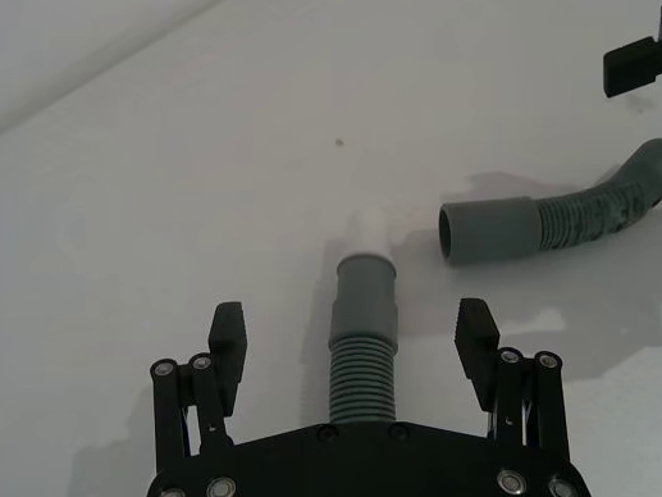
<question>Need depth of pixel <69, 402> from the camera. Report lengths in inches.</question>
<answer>8.2 inches</answer>
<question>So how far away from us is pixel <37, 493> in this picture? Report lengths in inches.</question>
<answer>7.4 inches</answer>
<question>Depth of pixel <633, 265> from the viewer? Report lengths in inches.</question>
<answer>9.5 inches</answer>
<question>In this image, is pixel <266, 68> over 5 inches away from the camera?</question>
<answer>Yes</answer>
